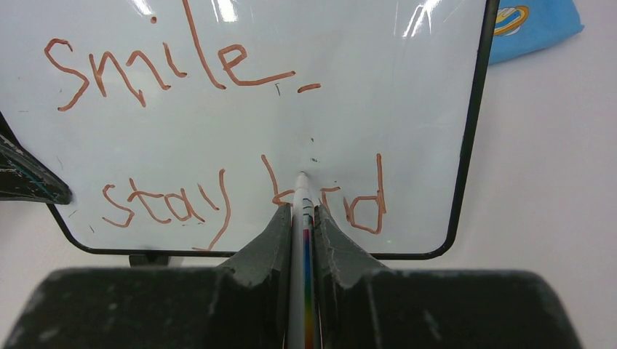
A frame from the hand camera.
How long would a straight line from point <469, 28> to point <279, 143> be, in millimetres? Return JSON.
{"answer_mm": 113}
How long would a straight line from point <562, 81> to point <383, 179> be, in millimetres? Return JSON.
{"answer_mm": 257}
How long would a straight line from point <116, 25> to point <22, 161> be, in millimetres? Return JSON.
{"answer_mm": 123}
How far is point <562, 81> from me, looking through this camera, in millimetres? Return JSON.
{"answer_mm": 310}
How far off is point <116, 25> from whoever took this picture, in millimetres? Return JSON.
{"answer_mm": 163}
Give the depth of point <279, 143> relative to the camera. Measure in millimetres. Return JSON.
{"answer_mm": 187}
How far is point <383, 179> from where the picture was taken, in millimetres? Return JSON.
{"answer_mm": 191}
between point <469, 28> and point <22, 161> which is further from camera
Return JSON.
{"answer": "point <22, 161>"}
